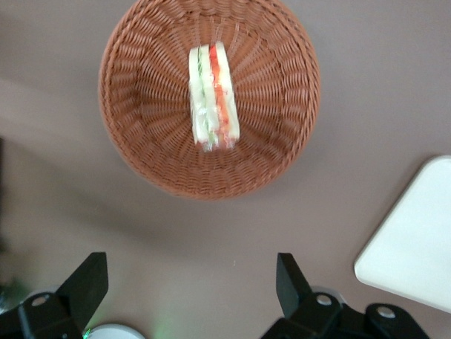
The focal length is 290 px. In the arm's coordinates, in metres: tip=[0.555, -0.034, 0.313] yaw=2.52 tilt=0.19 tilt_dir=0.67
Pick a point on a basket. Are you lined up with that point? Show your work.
Basket: pixel (182, 15)
Going straight down, the gripper lands at: (217, 130)
Error right in the picture ~ -0.044 m
Error up in the picture ~ 0.161 m
Picture right, in the arm's axes = (cos(yaw), sin(yaw)) = (cos(2.52), sin(2.52)) = (-0.813, 0.582)
Picture up, in the arm's axes = (-sin(yaw), cos(yaw)) = (-0.582, -0.813)
Move = error right * picture right + error up * picture up = -0.044 * (-0.813, 0.582) + 0.161 * (-0.582, -0.813) = (-0.058, -0.157) m
Target = tip + move = (0.555, -0.034) + (-0.058, -0.157) = (0.497, -0.191) m
Length of the move = sqrt((-0.058)**2 + (-0.157)**2) = 0.167 m
Lined up (within 0.02 m)? 0.167 >= 0.02, so no
